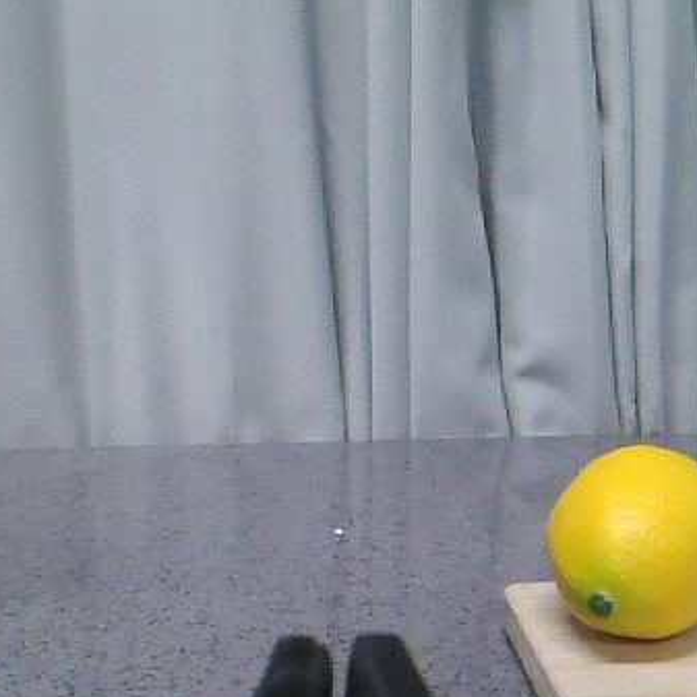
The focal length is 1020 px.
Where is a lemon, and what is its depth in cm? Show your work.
Location: (644, 540)
Endpoints: (641, 445), (641, 640)
Span in pixels = 640 − 445 = 195 px
Actual span ≈ 7.2 cm
Depth = focal length × actual span ÷ span in pixels = 1020 × 7.2 ÷ 195 = 37.7 cm
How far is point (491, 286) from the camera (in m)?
0.746
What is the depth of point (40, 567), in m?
0.512
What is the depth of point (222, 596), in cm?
47.3
